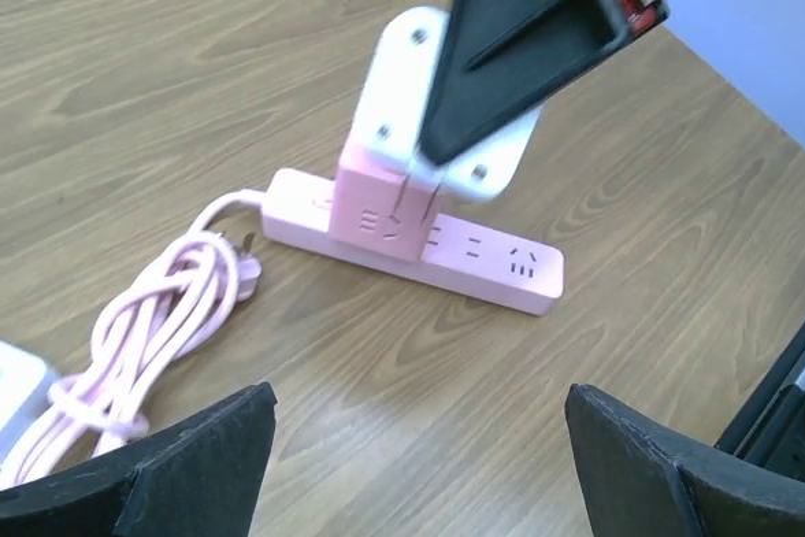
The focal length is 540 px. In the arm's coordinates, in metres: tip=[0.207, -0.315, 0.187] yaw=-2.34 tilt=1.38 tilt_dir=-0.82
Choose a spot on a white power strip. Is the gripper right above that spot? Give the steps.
White power strip: pixel (25, 376)
Where the gripper would land: (360, 505)
Offset right in the picture ≈ -0.172 m
Offset up in the picture ≈ 0.049 m
Picture right, in the arm's axes = (cos(yaw), sin(yaw)) = (cos(-2.34), sin(-2.34)) = (-0.696, -0.718)
Picture up, in the arm's axes = (-sin(yaw), cos(yaw)) = (0.718, -0.696)
Move = offset right · picture right + offset up · picture up = -0.172 · (-0.696, -0.718) + 0.049 · (0.718, -0.696) = (0.155, 0.089) m
New position = tip + move = (0.207, -0.315) + (0.155, 0.089) = (0.362, -0.226) m
Distance to move = √(0.155² + 0.089²) = 0.179 m
Lined up (within 0.02 m)? 0.179 ≥ 0.02, so no
